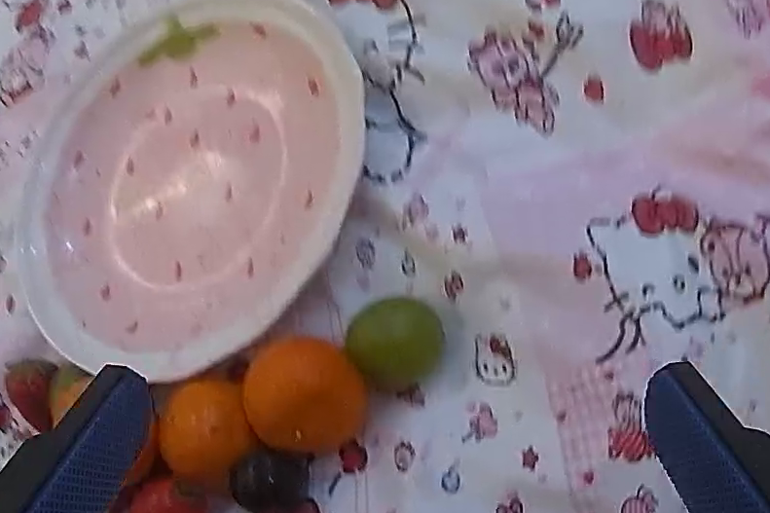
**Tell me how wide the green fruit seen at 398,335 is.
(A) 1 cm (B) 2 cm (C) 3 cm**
C

